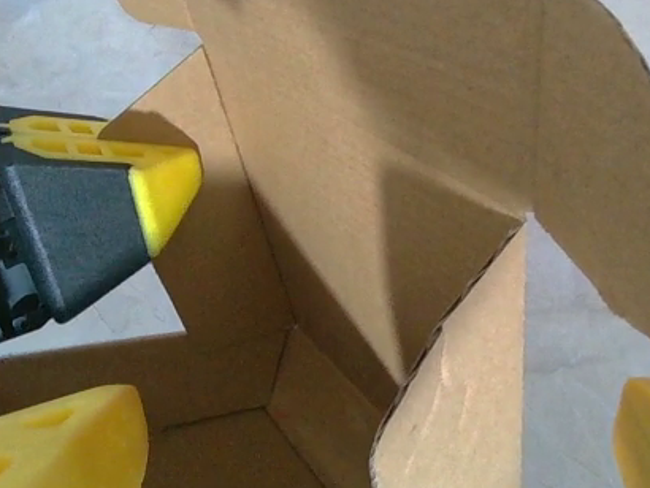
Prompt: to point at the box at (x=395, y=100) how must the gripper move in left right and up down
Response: 0.4 centimeters right, 2.6 centimeters up

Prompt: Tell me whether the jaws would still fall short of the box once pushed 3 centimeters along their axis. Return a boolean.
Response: true

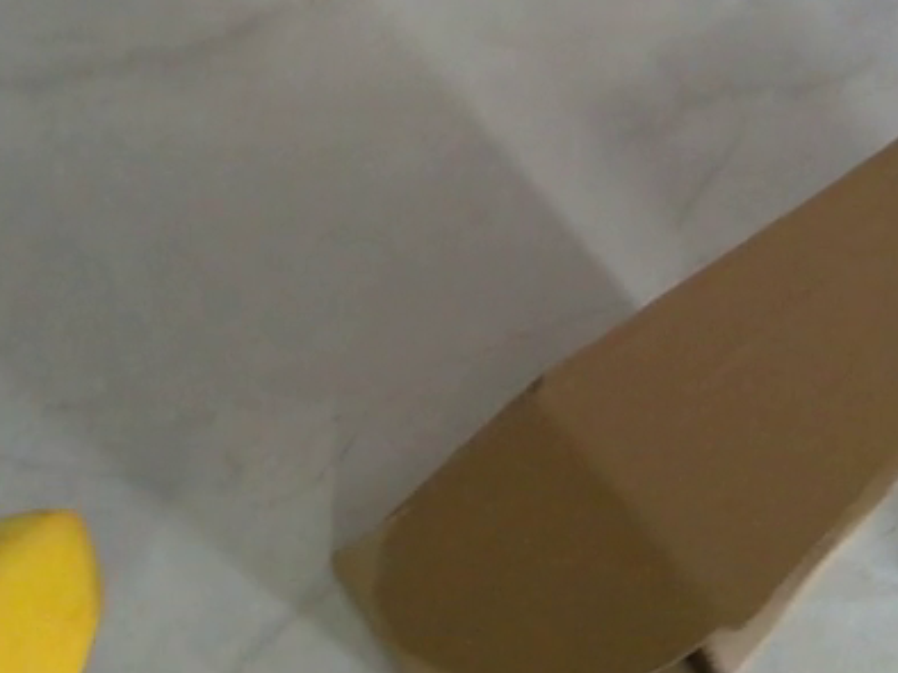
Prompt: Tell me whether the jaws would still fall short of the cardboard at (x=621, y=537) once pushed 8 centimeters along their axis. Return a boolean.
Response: false

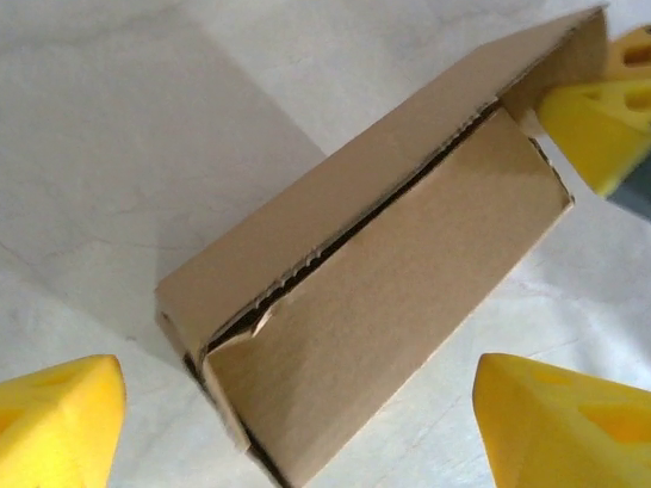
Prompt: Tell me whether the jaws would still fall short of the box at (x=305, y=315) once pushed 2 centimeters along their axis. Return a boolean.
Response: true

